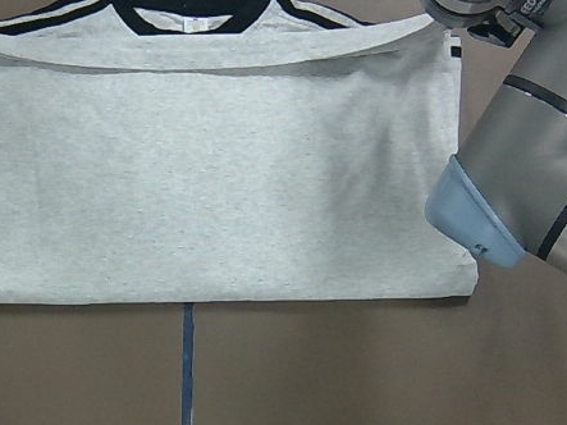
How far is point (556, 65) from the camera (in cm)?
56.6
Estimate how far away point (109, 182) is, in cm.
89.0
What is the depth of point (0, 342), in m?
0.83
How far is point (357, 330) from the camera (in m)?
0.84
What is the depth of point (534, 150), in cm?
57.1
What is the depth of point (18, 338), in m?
0.84
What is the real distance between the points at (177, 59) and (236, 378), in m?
0.34
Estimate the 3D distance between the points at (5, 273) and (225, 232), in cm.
21.3
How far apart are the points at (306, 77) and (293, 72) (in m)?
0.01
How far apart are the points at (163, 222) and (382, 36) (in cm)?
29.9
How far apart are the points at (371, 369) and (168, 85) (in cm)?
36.0
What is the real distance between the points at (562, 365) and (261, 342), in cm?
27.9
